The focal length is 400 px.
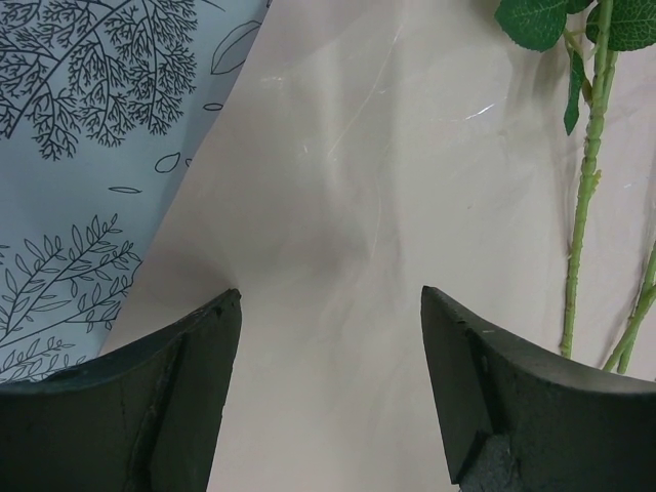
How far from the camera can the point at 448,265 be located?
0.19m

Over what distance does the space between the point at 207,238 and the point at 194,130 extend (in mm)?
36

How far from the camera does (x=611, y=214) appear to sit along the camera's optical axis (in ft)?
0.73

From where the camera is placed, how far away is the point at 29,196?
112 mm

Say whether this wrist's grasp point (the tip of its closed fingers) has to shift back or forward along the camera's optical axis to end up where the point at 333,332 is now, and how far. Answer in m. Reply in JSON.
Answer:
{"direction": "forward", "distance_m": 0.030}

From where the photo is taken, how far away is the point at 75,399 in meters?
0.06

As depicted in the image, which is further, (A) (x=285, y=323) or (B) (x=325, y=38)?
(A) (x=285, y=323)

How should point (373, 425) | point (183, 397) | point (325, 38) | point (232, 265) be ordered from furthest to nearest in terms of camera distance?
point (373, 425), point (232, 265), point (325, 38), point (183, 397)

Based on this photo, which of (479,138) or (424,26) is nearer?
(424,26)

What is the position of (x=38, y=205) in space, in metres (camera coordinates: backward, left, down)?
(-0.114, 0.085, -0.012)

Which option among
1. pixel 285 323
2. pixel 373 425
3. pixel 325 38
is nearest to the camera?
pixel 325 38

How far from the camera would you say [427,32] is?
138mm

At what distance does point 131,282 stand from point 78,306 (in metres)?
0.02

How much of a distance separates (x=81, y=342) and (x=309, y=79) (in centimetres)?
11.7

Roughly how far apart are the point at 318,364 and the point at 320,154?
0.315ft

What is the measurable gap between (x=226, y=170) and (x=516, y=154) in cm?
12.6

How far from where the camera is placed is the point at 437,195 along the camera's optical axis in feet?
0.56

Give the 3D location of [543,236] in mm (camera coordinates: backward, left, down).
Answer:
(-207, -109, -6)

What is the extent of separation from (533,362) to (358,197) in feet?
0.30

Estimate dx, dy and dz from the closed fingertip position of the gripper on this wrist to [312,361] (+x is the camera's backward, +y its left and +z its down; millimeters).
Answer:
(-32, 8, 32)

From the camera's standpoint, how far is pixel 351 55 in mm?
131

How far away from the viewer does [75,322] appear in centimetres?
13.2

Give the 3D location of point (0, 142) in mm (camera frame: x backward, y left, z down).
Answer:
(-105, 88, -27)

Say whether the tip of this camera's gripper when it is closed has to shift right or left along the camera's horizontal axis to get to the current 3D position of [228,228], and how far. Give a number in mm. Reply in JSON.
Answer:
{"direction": "left", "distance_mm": 35}

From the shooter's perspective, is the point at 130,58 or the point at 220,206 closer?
the point at 130,58

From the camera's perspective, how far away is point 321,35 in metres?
0.12

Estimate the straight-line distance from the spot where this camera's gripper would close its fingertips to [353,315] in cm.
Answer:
3.3
